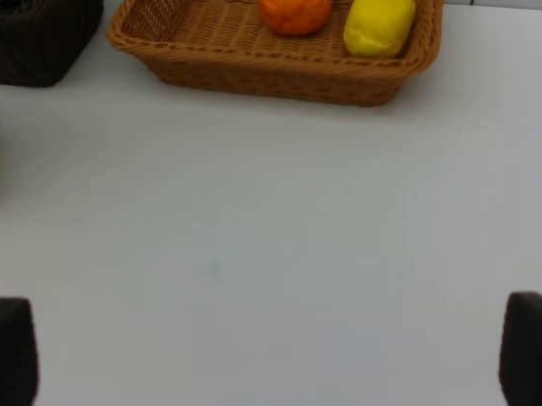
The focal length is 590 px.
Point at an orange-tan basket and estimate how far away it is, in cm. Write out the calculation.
Location: (264, 84)
Edge pixels: (115, 12), (440, 31)
Apparent size = √((440 - 115)² + (31 - 12)²) = 326 px
Actual size ≈ 29.7 cm
Depth = focal length · actual size / apparent size = 590 · 29.7 / 326 = 53.8 cm
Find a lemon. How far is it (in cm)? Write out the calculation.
Location: (380, 18)
Edge pixels: (349, 12), (409, 29)
Apparent size = √((409 - 349)² + (29 - 12)²) = 62 px
Actual size ≈ 5.6 cm
Depth = focal length · actual size / apparent size = 590 · 5.6 / 62 = 53.3 cm
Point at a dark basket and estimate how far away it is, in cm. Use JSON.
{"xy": [34, 46], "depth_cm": 54.6}
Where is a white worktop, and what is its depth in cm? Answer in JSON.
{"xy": [332, 231], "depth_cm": 45.6}
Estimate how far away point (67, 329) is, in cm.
42.0
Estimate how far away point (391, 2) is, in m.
0.532
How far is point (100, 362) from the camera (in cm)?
40.1
